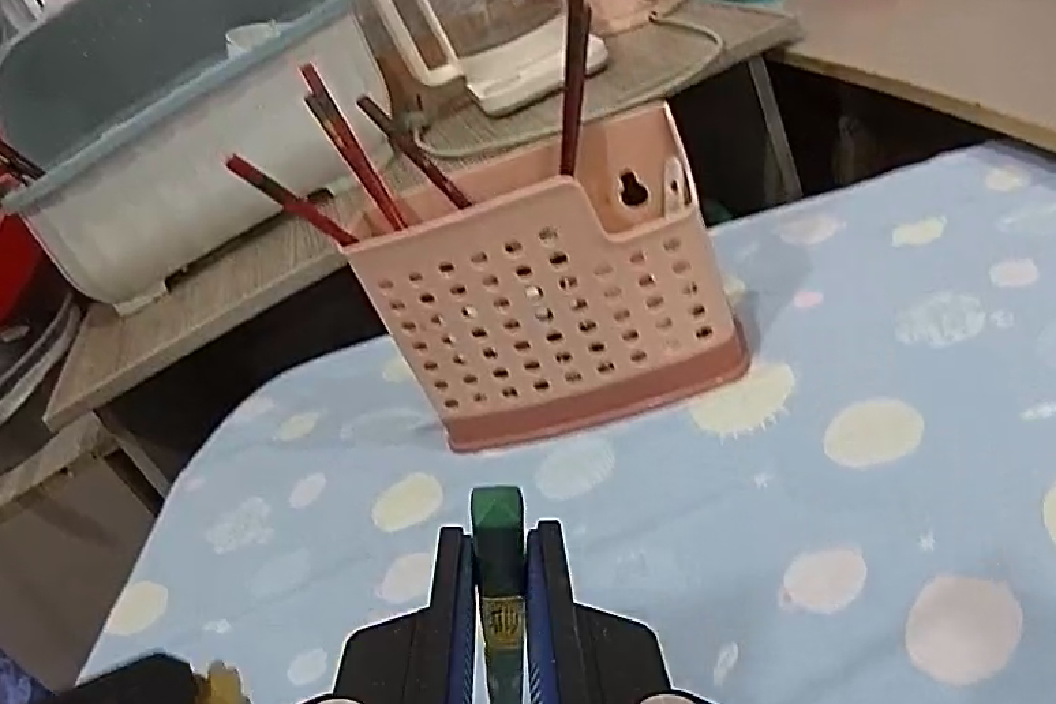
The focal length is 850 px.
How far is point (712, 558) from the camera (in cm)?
36.0
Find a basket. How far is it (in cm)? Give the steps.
Pixel: (551, 307)
Endpoints: (397, 343), (706, 237)
Size in pixels = √((706 − 397)² + (343 − 237)²) = 327 px
Actual size ≈ 17.8 cm
Distance = focal length × actual size / size in pixels = 850 × 17.8 / 327 = 46.3 cm
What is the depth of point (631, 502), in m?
0.411
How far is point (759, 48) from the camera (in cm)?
72.3
